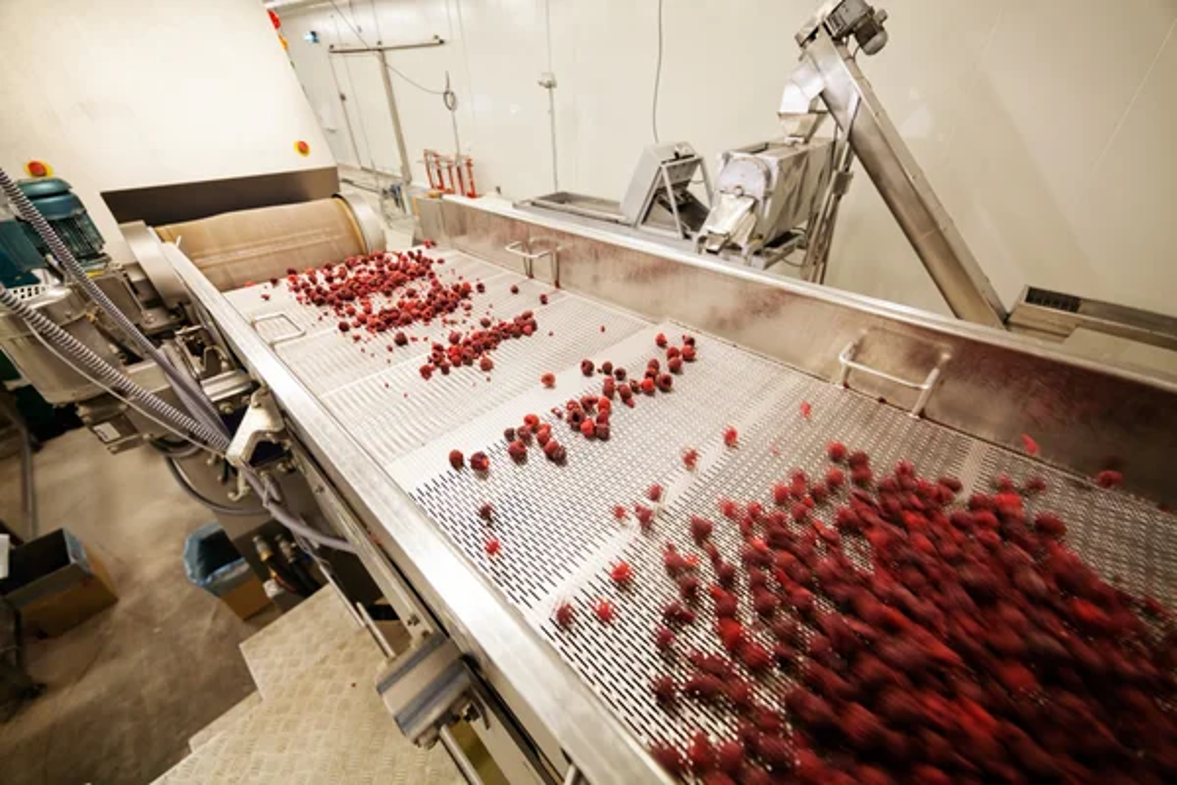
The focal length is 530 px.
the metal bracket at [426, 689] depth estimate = 66.5 cm
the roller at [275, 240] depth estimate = 201.6 cm
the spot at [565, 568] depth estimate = 75.7 cm
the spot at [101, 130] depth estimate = 182.8 cm
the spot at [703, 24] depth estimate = 215.6 cm
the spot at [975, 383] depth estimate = 93.6 cm
